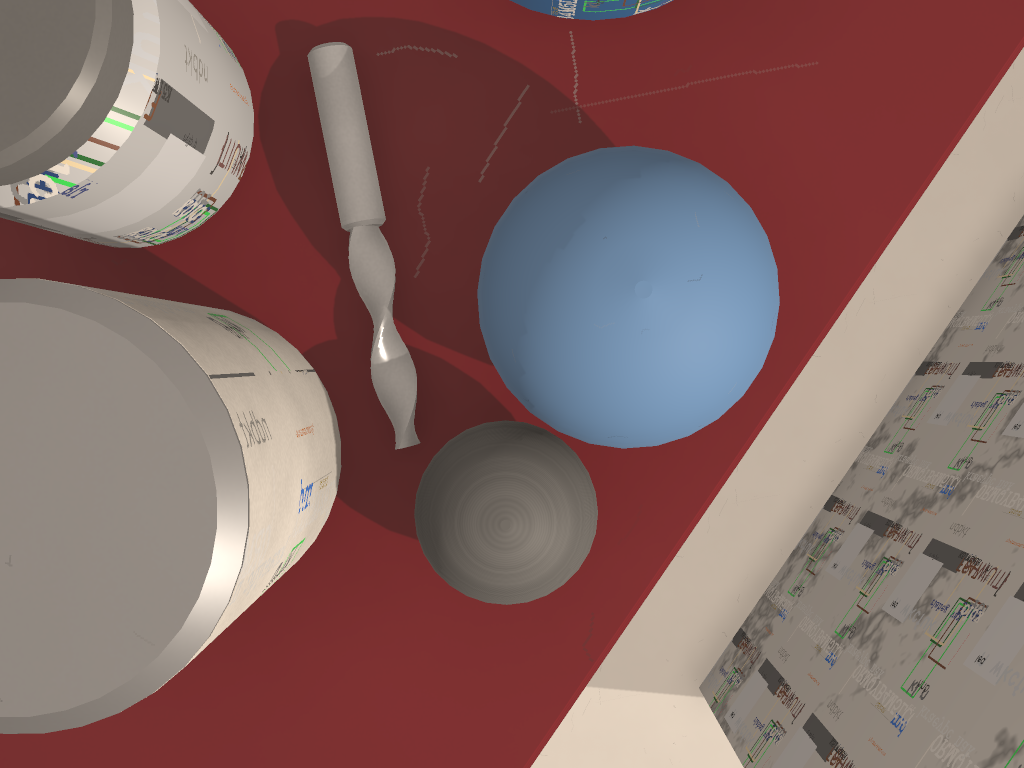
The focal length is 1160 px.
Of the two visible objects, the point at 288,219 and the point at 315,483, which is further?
the point at 288,219

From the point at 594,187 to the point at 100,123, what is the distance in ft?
0.309

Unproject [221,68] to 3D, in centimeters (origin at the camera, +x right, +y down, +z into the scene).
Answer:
(-6.4, -7.0, 25.7)

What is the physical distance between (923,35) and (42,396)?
0.741 ft

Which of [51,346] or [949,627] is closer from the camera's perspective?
[51,346]

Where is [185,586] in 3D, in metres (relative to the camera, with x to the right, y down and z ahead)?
(-0.052, 0.032, 0.184)

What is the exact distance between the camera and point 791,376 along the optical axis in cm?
29.4

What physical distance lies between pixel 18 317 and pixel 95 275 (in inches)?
4.50

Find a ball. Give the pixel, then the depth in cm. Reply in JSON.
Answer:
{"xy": [506, 512], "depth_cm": 25.2}

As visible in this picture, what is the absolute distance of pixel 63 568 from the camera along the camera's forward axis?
0.184 metres

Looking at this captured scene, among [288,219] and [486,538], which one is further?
[288,219]

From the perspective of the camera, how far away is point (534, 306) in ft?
0.768

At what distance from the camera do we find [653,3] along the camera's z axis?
0.280 m

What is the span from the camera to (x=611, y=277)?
227 mm

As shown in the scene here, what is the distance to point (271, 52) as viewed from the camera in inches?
11.49

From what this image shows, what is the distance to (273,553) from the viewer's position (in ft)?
0.716

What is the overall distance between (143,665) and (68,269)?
0.141 meters

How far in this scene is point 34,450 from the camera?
0.184 meters
